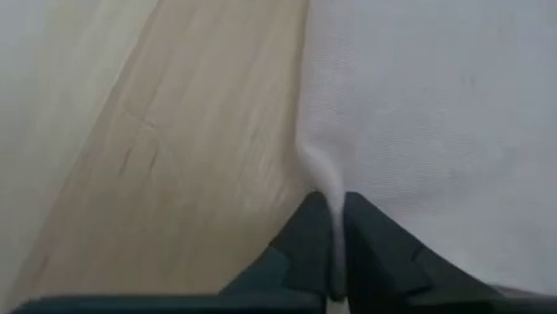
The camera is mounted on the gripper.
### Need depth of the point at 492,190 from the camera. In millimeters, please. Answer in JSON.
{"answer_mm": 104}

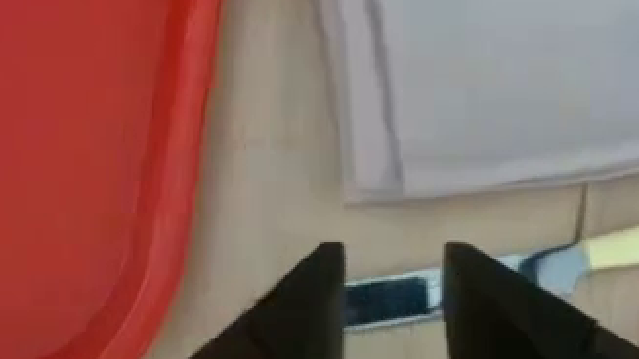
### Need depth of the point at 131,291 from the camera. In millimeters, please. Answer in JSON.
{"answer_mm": 182}

